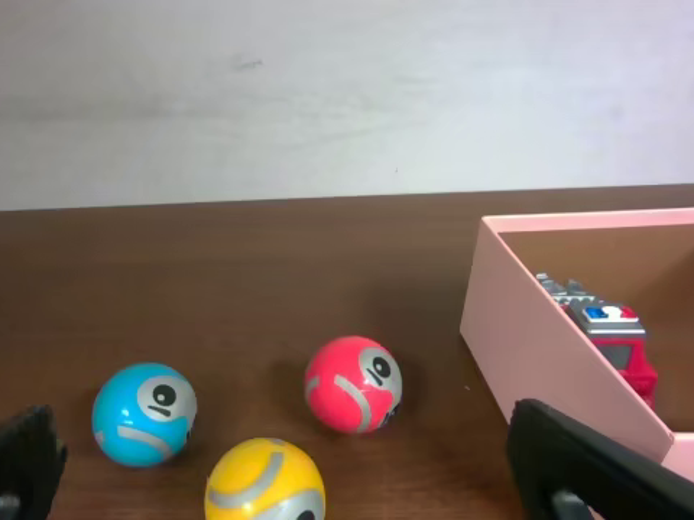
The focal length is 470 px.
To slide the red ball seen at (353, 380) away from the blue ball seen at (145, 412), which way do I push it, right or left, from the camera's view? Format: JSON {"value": "right"}
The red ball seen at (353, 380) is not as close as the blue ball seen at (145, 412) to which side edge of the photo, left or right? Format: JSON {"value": "left"}
